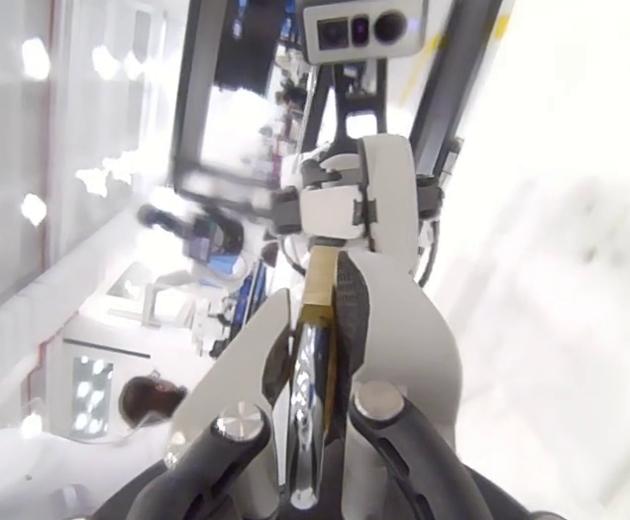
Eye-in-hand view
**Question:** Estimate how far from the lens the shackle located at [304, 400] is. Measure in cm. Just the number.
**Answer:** 10.7

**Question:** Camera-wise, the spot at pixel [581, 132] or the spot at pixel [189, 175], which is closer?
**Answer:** spot at pixel [581, 132]

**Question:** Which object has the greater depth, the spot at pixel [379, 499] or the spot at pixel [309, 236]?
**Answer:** spot at pixel [309, 236]

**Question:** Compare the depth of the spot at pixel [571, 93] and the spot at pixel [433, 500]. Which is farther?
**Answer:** spot at pixel [571, 93]

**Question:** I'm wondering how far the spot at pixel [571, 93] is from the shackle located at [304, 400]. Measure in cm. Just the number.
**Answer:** 37.9

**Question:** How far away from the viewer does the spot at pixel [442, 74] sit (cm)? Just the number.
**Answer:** 145.6

